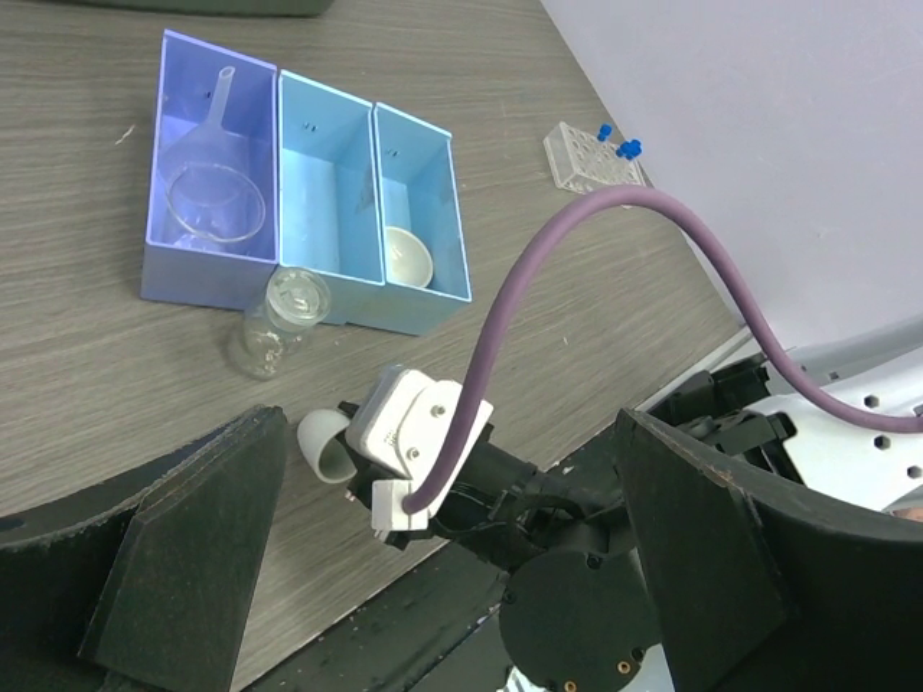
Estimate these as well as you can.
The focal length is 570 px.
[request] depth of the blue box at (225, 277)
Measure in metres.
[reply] approximately 0.355 m
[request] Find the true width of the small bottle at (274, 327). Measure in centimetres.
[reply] approximately 3.6 cm
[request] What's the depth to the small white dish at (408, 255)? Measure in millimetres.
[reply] approximately 475 mm
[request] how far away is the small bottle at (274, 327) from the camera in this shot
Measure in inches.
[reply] approximately 13.3 in
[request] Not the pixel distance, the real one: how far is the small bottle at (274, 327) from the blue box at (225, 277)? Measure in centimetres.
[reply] approximately 5.2 cm
